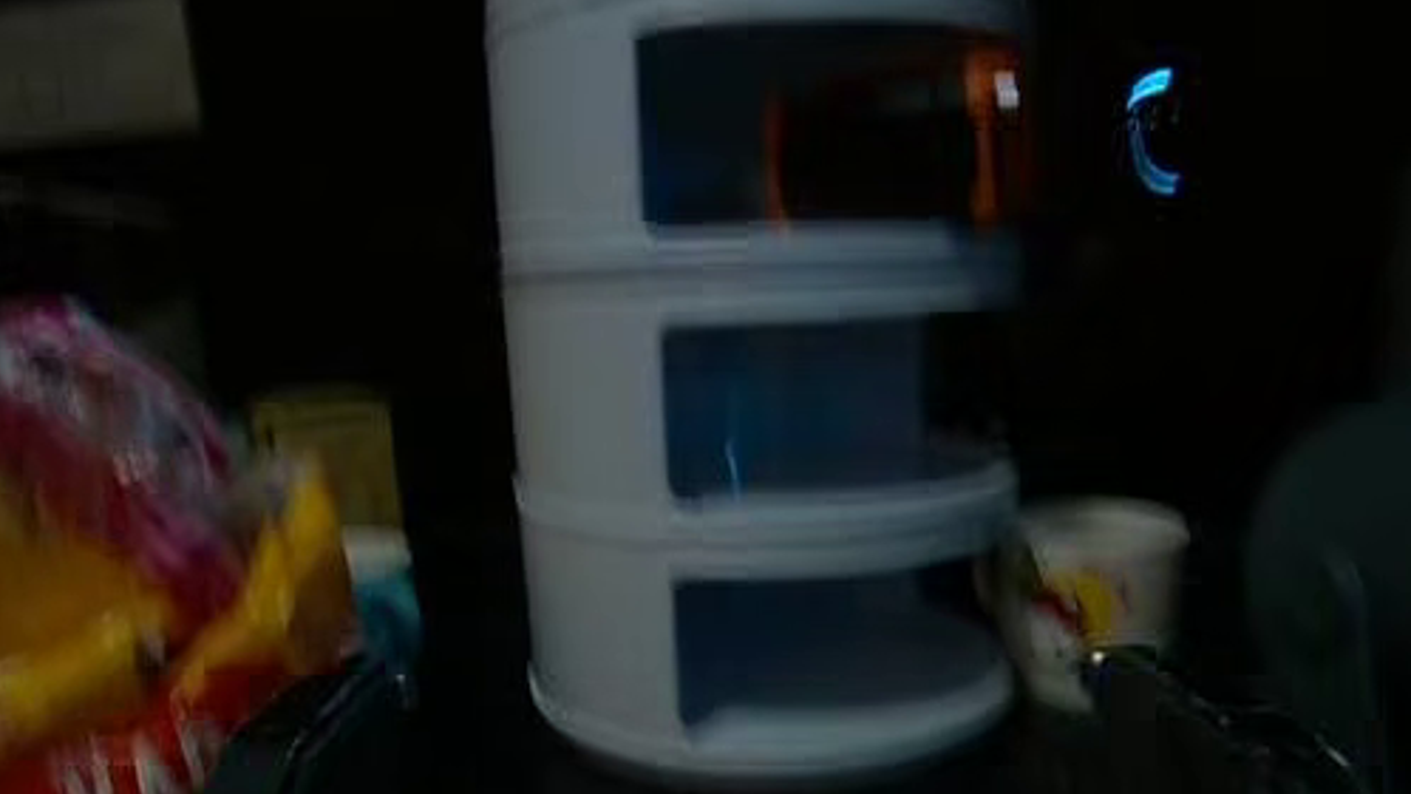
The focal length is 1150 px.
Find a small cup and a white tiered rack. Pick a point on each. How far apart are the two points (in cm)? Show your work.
Small cup: at (1083, 579), depth ≈ 51.7 cm
White tiered rack: at (672, 432), depth ≈ 46.3 cm
Gap in the image plane ≈ 19.6 cm
Depth gap = 51.7 − 46.3 = 5.4 cm
Distance = √(gap in the image plane² + depth gap²) = √(19.6² + 5.4²) = 20.3 cm
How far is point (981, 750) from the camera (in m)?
0.503
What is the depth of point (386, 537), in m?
0.637
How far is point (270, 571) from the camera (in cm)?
39.7
